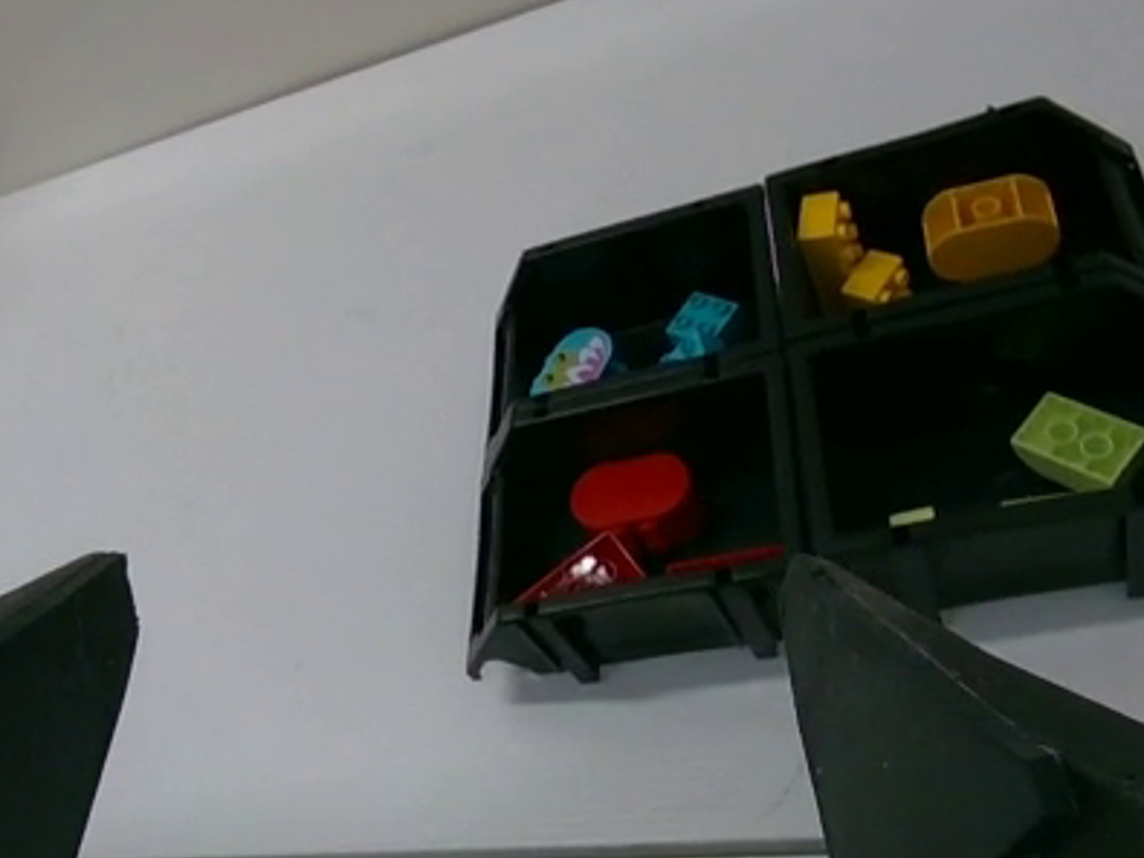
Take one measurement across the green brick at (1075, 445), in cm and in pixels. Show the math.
True size: about 4.8 cm
Opposite edges: (1022, 424), (1129, 467)
Size in pixels = sqrt((1129 - 1022)^2 + (467 - 424)^2) = 115 px
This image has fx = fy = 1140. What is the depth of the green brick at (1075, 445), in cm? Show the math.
Depth = focal length * true size / size in pixels = 1140 * 4.8 / 115 = 47.6 cm
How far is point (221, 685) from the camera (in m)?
0.673
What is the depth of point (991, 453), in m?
0.543
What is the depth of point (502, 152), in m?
0.859
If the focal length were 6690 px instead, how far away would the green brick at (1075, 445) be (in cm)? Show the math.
Depth = focal length * true size / size in pixels = 6690 * 4.8 / 115 = 279.2 cm
